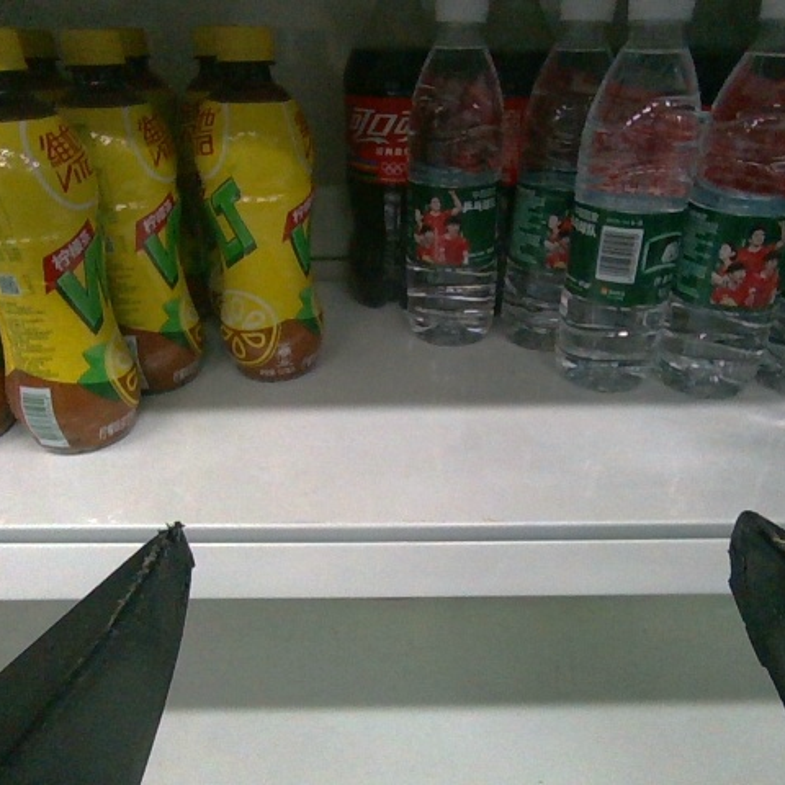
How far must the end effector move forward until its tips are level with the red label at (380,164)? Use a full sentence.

The remaining forward travel before the fingers are even with the red label at (380,164) is 420 mm.

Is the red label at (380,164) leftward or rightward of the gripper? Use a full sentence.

For alignment with the red label at (380,164), the direction of travel is left.

